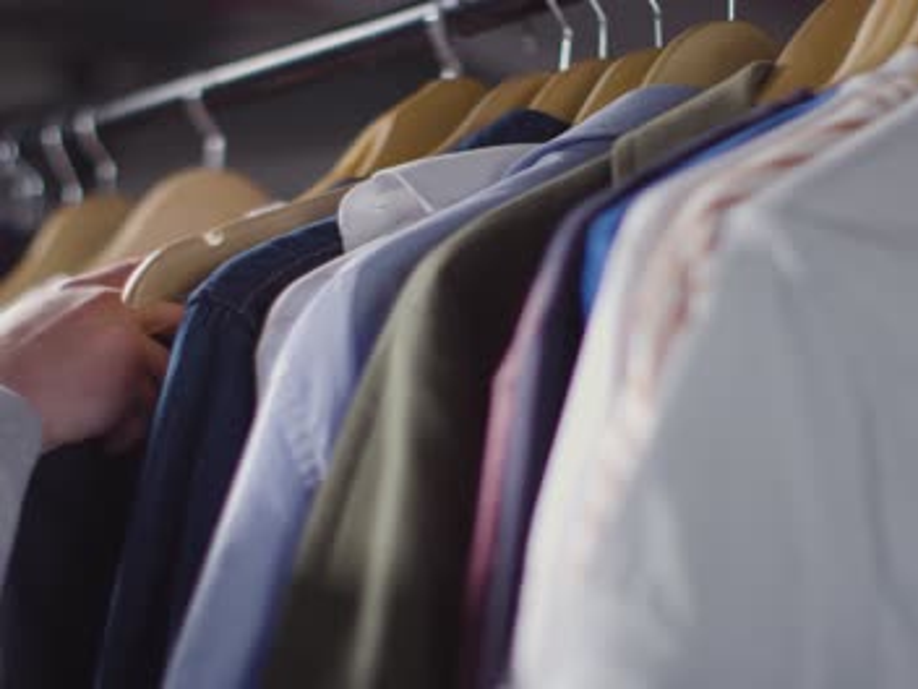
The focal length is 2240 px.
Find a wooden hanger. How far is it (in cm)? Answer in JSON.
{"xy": [220, 249], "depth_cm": 156.3}
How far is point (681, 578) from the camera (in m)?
1.096
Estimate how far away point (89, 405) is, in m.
1.464
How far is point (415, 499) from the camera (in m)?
1.217
